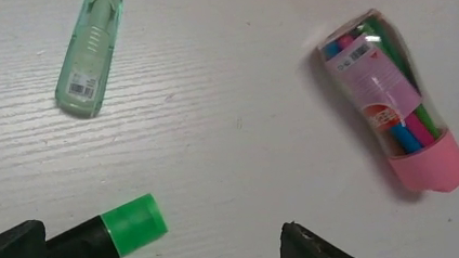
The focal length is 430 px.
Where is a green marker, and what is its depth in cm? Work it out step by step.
Location: (81, 86)
Edge pixels: (71, 40), (112, 50)
Span in the image = √((112 − 71)² + (50 − 40)²) = 42 px
Actual span ≈ 2.4 cm
Distance from the camera = focal length × actual span ÷ span in the image = 430 × 2.4 ÷ 42 = 24.6 cm
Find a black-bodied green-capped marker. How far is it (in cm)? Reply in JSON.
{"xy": [127, 228], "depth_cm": 23.9}
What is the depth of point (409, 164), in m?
0.272
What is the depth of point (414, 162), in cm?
27.1
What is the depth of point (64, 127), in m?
0.248
